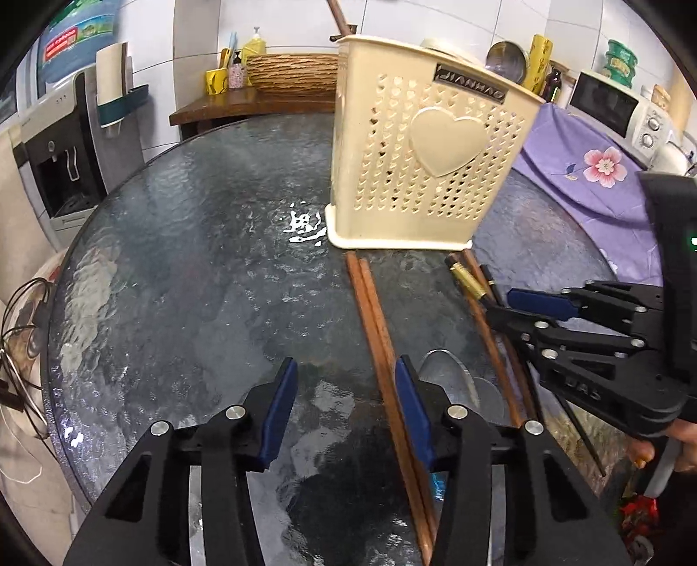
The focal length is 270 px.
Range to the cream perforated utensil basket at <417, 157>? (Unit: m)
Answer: 0.152
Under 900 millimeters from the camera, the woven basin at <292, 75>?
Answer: Yes.
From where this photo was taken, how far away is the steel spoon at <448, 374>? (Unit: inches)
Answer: 6.0
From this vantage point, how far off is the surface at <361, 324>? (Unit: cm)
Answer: 16.9
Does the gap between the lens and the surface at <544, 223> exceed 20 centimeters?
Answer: Yes.
